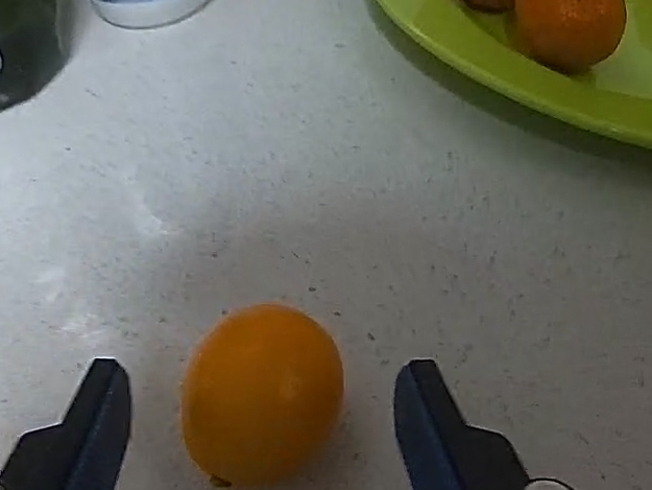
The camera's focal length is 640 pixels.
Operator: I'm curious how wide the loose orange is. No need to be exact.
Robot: approximately 3 cm
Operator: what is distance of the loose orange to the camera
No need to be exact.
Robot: approximately 12 cm
